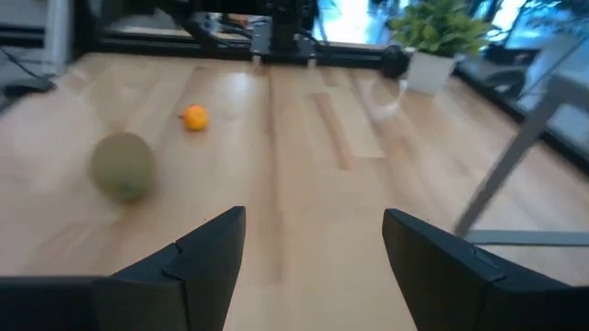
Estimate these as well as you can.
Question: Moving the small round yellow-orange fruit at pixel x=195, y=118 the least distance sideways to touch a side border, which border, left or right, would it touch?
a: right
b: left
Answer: b

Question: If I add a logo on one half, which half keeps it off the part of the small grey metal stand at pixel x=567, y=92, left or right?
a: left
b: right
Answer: a

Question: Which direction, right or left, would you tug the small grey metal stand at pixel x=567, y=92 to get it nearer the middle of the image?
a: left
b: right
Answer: a

